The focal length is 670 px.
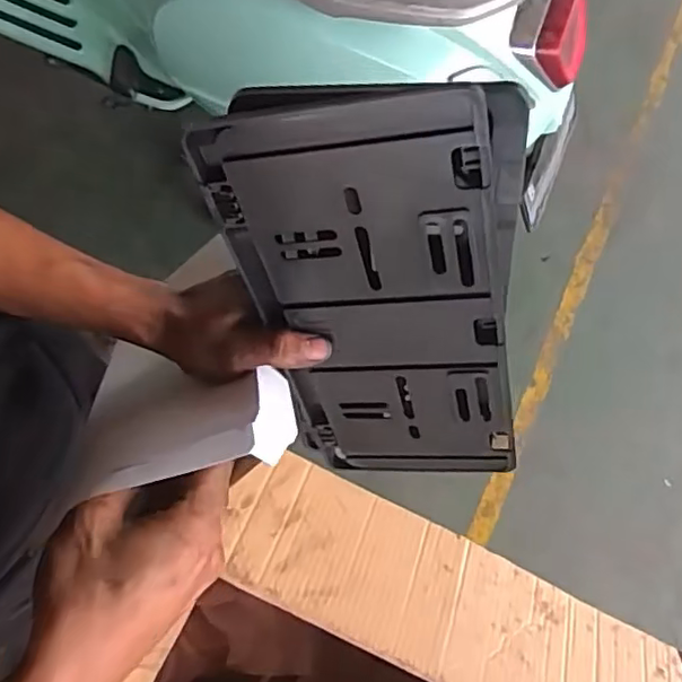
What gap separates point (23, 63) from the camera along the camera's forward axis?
1.392m

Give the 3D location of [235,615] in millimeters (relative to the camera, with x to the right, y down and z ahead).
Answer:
(-166, 433, 1050)

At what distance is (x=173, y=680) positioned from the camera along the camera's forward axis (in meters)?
1.108

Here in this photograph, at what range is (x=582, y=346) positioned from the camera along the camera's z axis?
5.018ft

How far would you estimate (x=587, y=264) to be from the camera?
153.1cm

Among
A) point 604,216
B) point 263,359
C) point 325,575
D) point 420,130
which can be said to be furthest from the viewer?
point 604,216

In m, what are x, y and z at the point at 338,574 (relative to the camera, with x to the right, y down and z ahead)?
(-0.003, 0.243, 0.695)

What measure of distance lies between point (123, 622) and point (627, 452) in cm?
139.5

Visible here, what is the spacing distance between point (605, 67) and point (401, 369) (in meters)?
1.502

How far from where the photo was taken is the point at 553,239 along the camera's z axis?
1536 millimetres

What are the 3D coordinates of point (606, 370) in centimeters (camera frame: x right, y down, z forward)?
(60.5, 6.8, 151.6)

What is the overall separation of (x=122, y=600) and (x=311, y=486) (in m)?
0.452

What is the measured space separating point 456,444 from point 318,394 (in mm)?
100

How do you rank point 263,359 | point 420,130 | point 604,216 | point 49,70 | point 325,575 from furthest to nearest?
1. point 604,216
2. point 49,70
3. point 325,575
4. point 263,359
5. point 420,130

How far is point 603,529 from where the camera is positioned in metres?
1.455

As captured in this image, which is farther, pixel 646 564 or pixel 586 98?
pixel 586 98

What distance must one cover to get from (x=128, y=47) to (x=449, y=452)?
3.216 ft

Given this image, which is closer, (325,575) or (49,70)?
(325,575)

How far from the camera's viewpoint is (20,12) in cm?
113.7

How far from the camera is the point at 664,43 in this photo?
163.7cm

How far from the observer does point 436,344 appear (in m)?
0.388

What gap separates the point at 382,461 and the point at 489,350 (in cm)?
14.3
